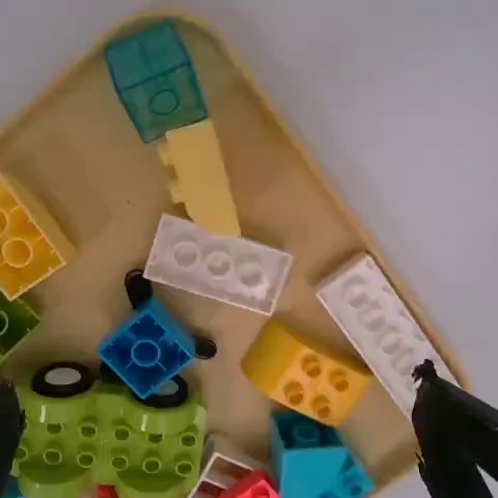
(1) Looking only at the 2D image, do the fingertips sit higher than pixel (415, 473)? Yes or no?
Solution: Yes.
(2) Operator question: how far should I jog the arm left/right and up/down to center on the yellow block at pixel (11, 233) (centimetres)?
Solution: That's 9.0 cm left and 0.2 cm up.
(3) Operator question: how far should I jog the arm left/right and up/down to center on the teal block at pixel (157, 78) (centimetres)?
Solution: That's 2.4 cm left and 6.4 cm up.
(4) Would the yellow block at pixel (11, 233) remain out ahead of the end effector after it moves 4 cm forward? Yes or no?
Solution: yes
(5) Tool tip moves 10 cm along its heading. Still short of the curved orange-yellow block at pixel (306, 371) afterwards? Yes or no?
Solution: no
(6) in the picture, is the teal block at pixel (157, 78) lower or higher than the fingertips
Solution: The teal block at pixel (157, 78) is higher in the picture.
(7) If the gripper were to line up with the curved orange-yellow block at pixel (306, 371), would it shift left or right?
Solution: The answer is right.
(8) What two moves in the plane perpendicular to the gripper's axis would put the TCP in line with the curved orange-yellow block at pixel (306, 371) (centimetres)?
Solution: The gripper should go 4.4 cm right and 6.7 cm down.
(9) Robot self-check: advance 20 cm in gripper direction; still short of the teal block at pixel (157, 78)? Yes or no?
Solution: no
